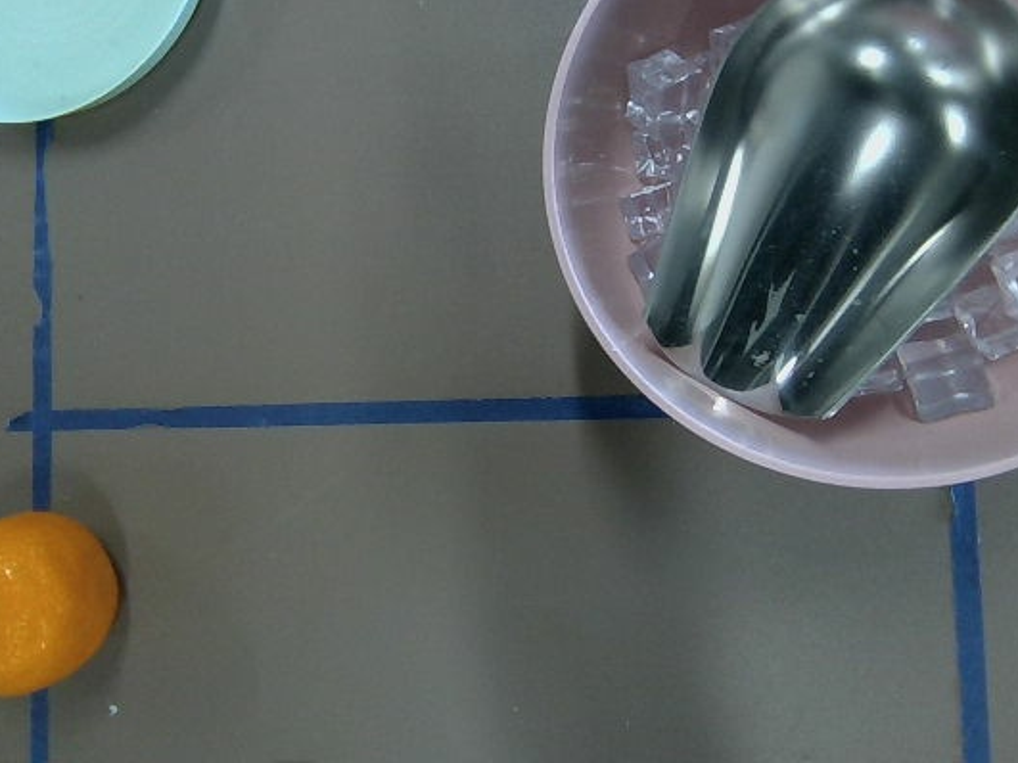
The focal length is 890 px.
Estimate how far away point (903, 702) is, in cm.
34.1
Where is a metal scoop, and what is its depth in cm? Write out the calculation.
Pixel: (873, 140)
Endpoints: (755, 17), (1013, 213)
Size in pixels = sqrt((1013 - 755)**2 + (213 - 17)**2) = 324 px
Actual size ~ 9.6 cm
Depth = focal length * actual size / size in pixels = 890 * 9.6 / 324 = 26.4 cm
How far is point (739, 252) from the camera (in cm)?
28.7
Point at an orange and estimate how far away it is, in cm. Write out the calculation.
Pixel: (23, 591)
Endpoints: (20, 514), (20, 694)
Size in pixels = 694 - 514 = 180 px
Actual size ~ 7.2 cm
Depth = focal length * actual size / size in pixels = 890 * 7.2 / 180 = 35.6 cm
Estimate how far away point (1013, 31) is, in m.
0.25
